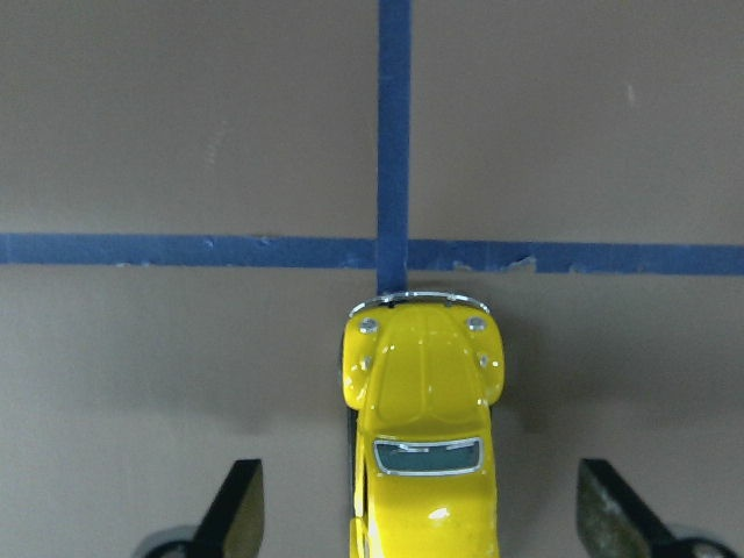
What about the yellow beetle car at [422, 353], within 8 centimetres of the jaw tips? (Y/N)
Y
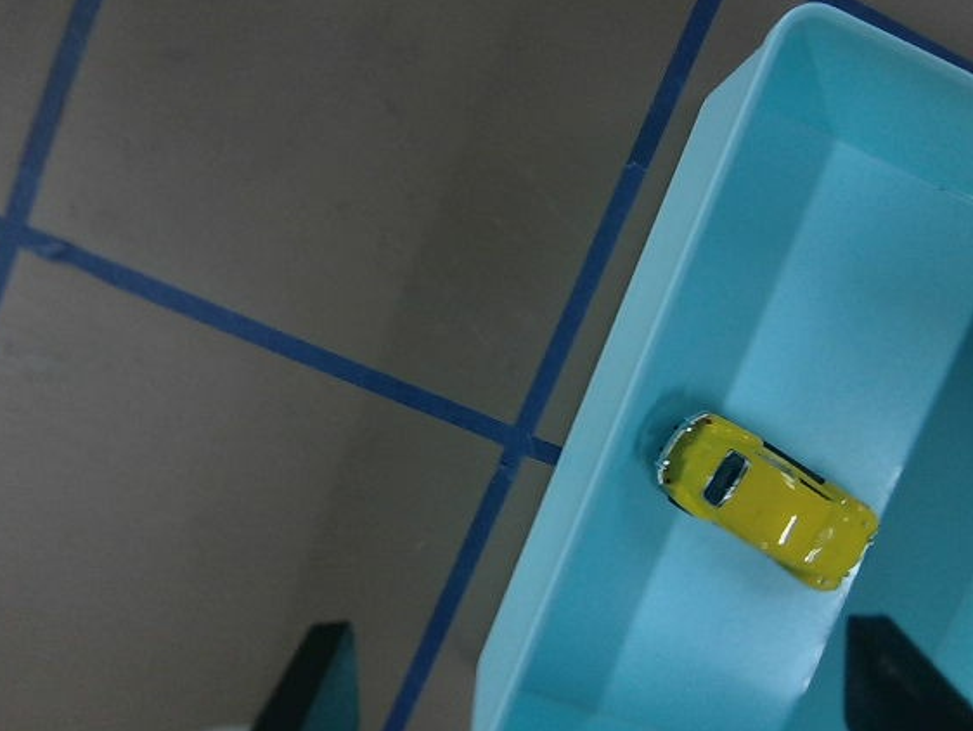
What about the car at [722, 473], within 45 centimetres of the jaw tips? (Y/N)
Y
